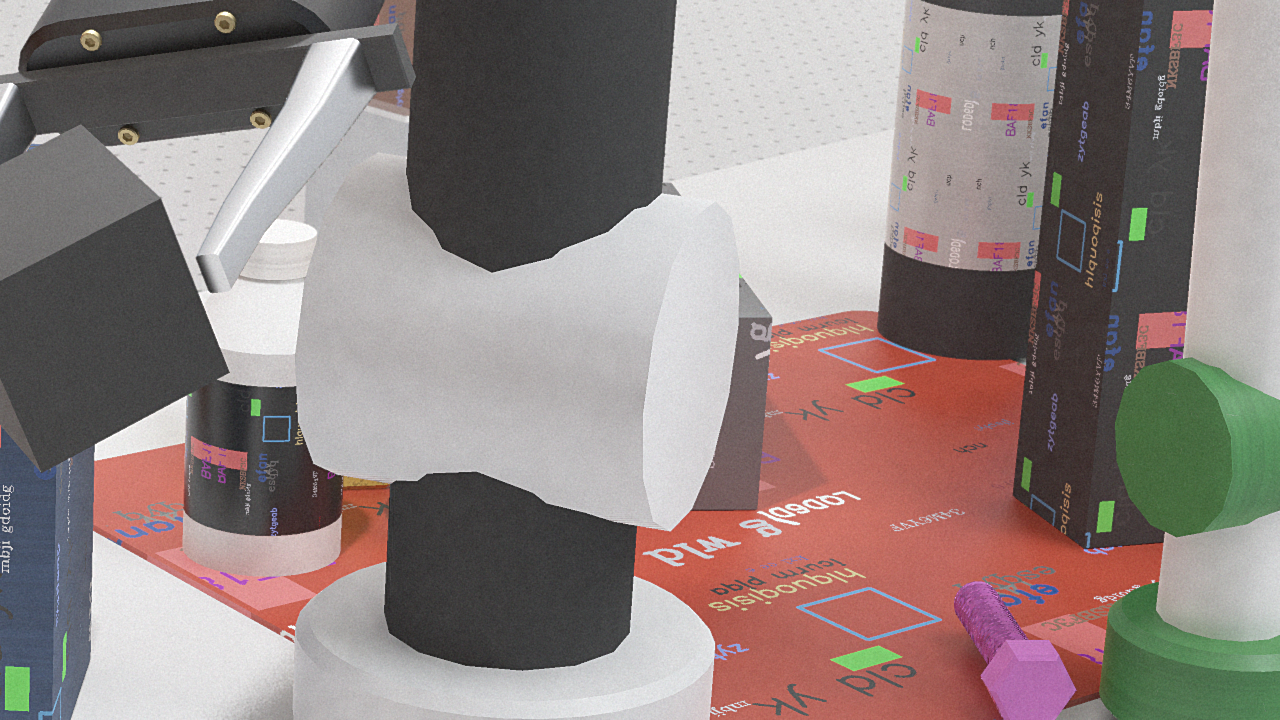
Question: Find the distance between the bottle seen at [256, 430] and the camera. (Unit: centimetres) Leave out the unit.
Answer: 121.6

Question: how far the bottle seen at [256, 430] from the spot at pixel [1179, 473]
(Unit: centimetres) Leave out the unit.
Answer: 31.4

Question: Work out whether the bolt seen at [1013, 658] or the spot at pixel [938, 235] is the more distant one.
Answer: spot at pixel [938, 235]

